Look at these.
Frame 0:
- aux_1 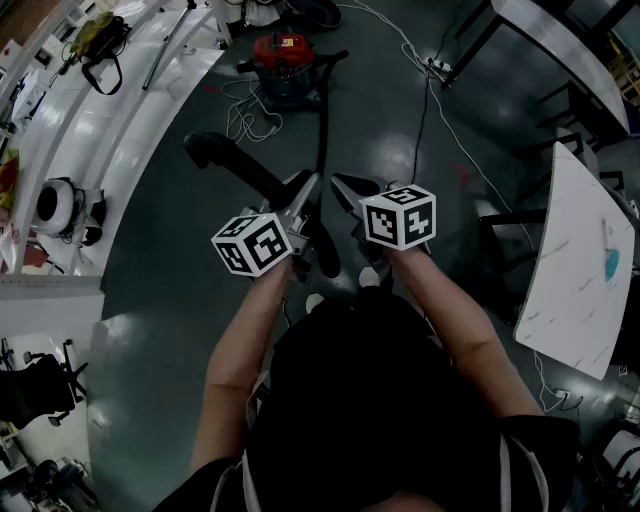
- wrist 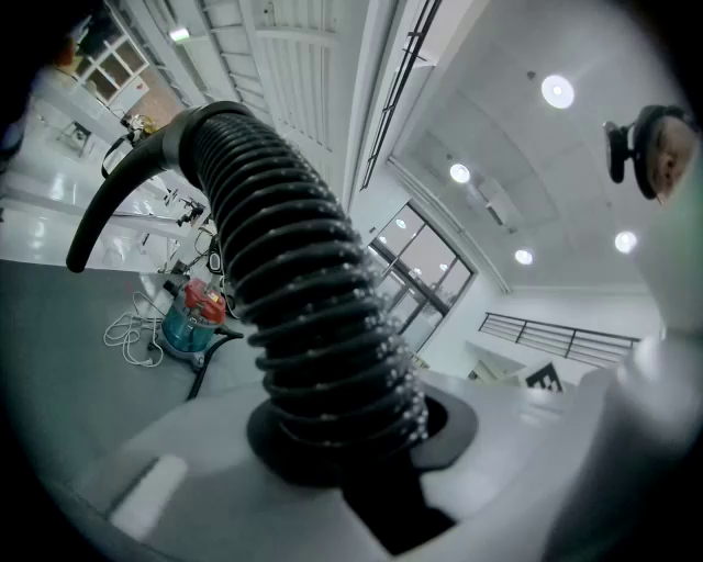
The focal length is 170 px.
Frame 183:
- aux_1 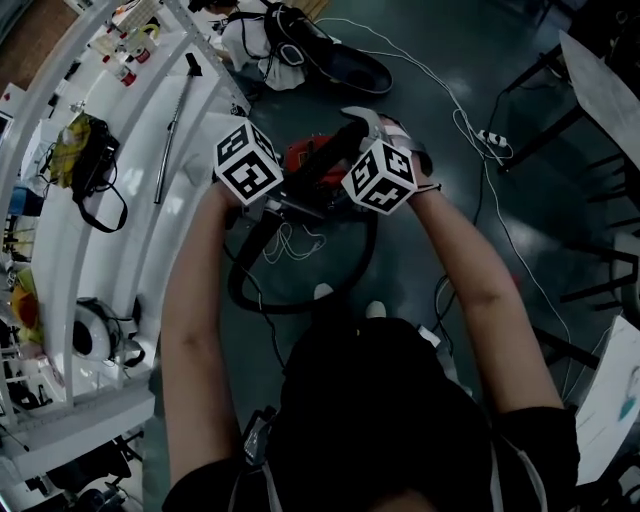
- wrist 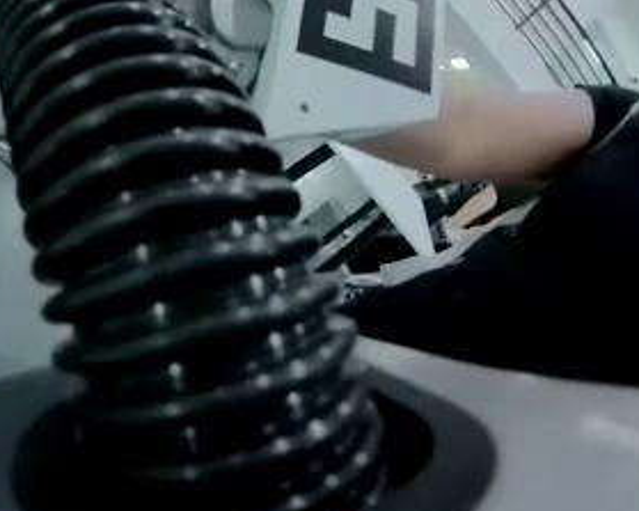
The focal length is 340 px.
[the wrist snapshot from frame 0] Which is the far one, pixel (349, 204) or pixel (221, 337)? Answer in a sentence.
As for pixel (349, 204) and pixel (221, 337), the farther away is pixel (349, 204).
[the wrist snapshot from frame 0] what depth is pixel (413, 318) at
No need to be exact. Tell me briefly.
The depth at pixel (413, 318) is 5.3 m.
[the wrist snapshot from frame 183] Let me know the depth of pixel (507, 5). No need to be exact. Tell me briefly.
The camera's distance to pixel (507, 5) comes out to 3.9 m.
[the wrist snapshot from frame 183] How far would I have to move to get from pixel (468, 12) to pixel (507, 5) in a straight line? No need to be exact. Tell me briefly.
Going straight from pixel (468, 12) to pixel (507, 5) covers 0.6 m.
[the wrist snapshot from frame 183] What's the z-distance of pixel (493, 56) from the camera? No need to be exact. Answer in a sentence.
The estimated depth of pixel (493, 56) from the camera is 4.3 m.
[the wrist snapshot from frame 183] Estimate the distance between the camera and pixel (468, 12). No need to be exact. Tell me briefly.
The distance from the camera to pixel (468, 12) is 4.0 m.
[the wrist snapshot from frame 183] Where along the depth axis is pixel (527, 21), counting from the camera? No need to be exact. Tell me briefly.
The distance between the lens and pixel (527, 21) is 4.0 m.
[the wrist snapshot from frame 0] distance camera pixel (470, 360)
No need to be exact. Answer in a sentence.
Seen from the camera, pixel (470, 360) lies at a depth of 5.3 m.
